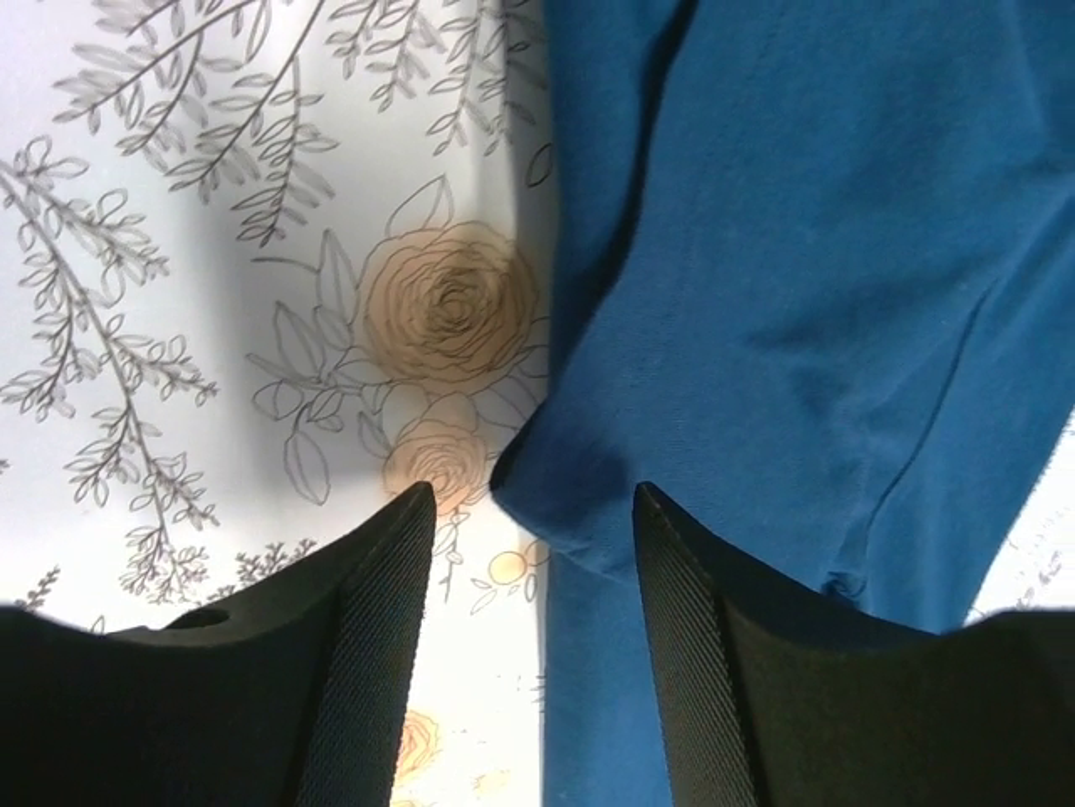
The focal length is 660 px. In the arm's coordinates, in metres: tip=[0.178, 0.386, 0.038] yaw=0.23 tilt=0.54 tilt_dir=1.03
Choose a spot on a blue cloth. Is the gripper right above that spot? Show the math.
Blue cloth: pixel (815, 332)
Going straight down, the gripper lands at: (531, 495)
Error right in the picture ~ 0.077 m
Error up in the picture ~ 0.027 m
Picture right, in the arm's axes = (cos(yaw), sin(yaw)) = (cos(0.23), sin(0.23)) = (0.974, 0.228)
Picture up, in the arm's axes = (-sin(yaw), cos(yaw)) = (-0.228, 0.974)
Move = error right * picture right + error up * picture up = 0.077 * (0.974, 0.228) + 0.027 * (-0.228, 0.974) = (0.069, 0.044) m
New position = tip + move = (0.178, 0.386) + (0.069, 0.044) = (0.247, 0.430) m
Distance to move = sqrt(0.069**2 + 0.044**2) = 0.082 m
Lined up (within 0.02 m)? 0.082 >= 0.02, so no
